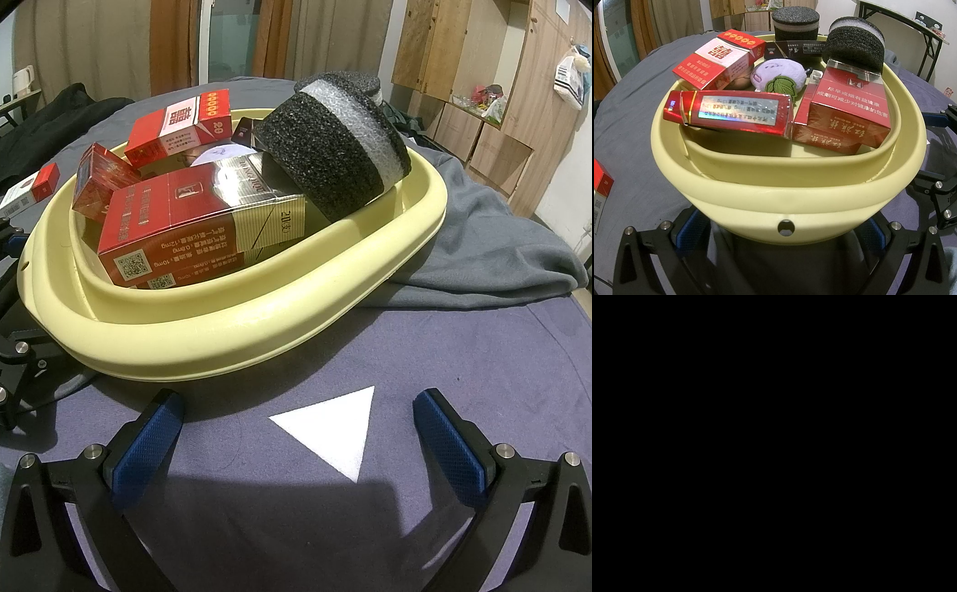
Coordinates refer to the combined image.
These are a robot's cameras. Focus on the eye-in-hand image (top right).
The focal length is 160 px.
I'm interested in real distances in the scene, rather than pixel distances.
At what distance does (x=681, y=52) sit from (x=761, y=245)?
479 millimetres

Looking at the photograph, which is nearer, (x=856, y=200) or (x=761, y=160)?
(x=856, y=200)

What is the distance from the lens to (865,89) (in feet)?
0.27

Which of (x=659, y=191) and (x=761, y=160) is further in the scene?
(x=659, y=191)

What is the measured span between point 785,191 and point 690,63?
117 mm

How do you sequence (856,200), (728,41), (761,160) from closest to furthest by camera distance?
1. (856,200)
2. (761,160)
3. (728,41)

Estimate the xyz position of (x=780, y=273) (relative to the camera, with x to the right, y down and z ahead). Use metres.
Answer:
(0.002, 0.074, 0.070)

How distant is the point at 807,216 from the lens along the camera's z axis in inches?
2.23

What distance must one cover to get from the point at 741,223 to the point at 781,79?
0.10 meters

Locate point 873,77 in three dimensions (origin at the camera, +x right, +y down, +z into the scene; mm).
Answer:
(69, -52, 88)

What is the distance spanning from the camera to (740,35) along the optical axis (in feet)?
0.35

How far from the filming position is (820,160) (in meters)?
0.07

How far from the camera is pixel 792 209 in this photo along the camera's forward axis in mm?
52

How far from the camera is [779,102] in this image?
0.230 ft

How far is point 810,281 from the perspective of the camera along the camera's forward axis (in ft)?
0.22

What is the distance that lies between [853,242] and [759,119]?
0.09m

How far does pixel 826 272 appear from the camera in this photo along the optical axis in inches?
2.70

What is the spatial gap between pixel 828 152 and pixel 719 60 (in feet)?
0.34

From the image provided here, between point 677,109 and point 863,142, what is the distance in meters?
0.11

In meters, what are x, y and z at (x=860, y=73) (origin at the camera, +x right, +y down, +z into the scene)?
(0.059, -0.053, 0.090)

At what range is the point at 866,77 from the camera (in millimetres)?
87

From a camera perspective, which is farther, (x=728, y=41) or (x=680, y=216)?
(x=728, y=41)

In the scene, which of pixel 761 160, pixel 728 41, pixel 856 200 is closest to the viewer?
pixel 856 200
